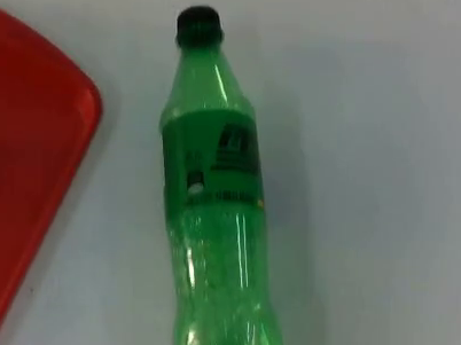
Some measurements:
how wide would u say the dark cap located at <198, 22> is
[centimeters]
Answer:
about 2.7 centimeters
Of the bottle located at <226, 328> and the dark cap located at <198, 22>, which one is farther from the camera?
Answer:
the dark cap
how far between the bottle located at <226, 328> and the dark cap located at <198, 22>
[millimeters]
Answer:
about 203 millimeters
